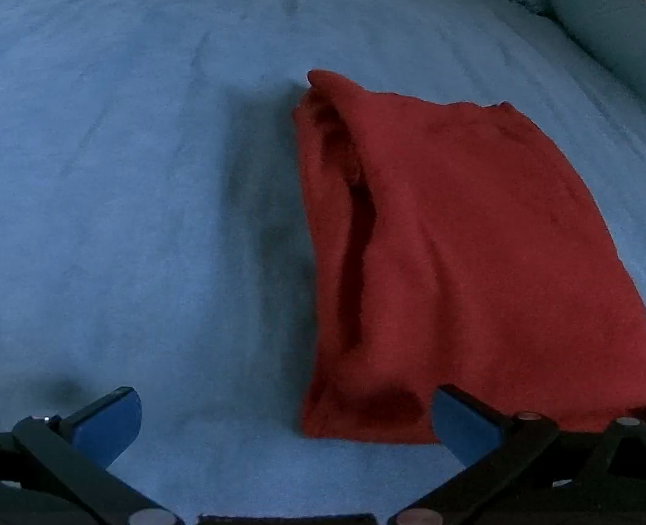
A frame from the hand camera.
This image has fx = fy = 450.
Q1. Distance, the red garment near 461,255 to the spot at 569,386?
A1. around 8.1 cm

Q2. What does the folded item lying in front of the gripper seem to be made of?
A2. Soft, fuzzy fabric, perhaps fleece

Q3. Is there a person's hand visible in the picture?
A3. No, there isn't a hand in view.

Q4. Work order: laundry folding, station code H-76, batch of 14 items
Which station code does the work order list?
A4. H-76

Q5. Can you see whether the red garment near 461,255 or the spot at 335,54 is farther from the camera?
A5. the spot at 335,54

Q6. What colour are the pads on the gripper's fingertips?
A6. Blue

